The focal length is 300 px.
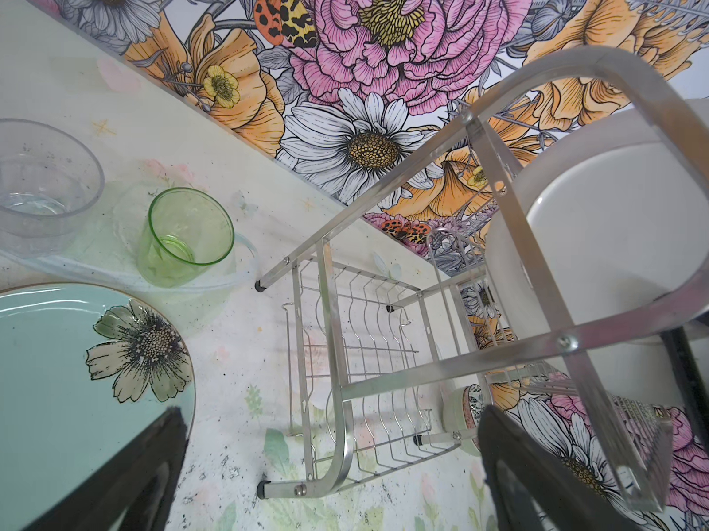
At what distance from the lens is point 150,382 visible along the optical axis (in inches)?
10.93

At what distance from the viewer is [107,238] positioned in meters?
0.307

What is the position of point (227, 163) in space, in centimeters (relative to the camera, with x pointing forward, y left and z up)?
(47.0, 20.9, 15.7)

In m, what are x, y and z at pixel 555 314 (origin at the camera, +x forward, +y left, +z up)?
(0.180, -0.114, -0.026)

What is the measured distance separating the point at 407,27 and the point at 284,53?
0.185m

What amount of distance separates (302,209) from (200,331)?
29.2 cm

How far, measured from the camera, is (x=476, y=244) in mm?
878

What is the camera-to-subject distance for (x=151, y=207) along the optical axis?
267 mm

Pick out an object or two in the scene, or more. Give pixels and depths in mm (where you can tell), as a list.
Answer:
- dish rack (333,367): 273 mm
- white plate (609,239)
- pale aqua plate (11,367): 223 mm
- clear tumbler (29,184)
- green tumbler (186,239)

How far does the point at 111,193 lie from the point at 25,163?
0.275ft

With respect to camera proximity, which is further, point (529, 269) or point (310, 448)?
point (310, 448)

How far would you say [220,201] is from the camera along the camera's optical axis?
17.05 inches

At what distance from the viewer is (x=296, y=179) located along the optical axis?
58.4cm

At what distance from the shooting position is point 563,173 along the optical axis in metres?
0.223

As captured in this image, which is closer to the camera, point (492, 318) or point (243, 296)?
point (243, 296)

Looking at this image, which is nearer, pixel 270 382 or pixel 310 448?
pixel 310 448

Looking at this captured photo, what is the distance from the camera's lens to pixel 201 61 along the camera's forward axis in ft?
1.437

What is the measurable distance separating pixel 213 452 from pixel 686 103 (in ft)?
1.413
